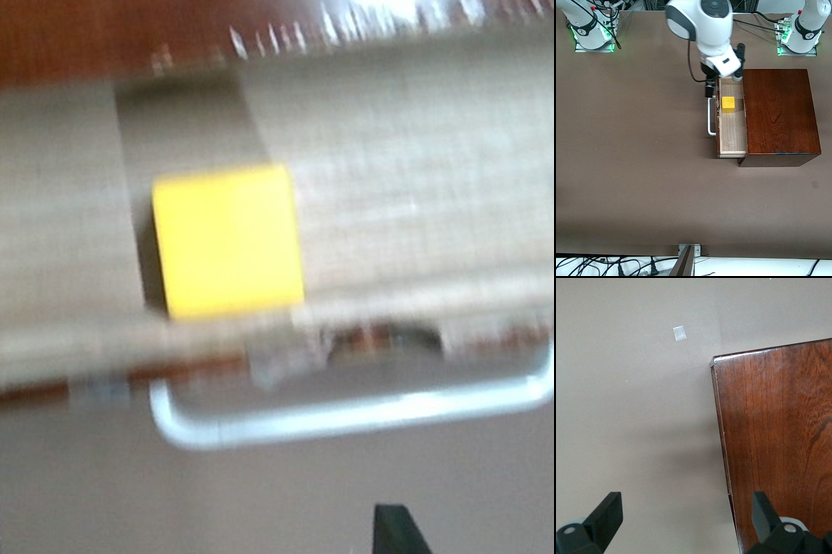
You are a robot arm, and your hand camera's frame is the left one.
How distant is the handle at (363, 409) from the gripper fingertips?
roughly 11.2 cm
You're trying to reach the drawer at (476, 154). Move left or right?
For the drawer at (476, 154), it's right.
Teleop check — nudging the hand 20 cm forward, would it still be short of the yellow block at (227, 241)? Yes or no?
no
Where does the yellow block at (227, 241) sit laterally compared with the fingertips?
0.9 cm right, roughly.
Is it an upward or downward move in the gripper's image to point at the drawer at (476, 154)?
Shift up, then it points at the drawer at (476, 154).
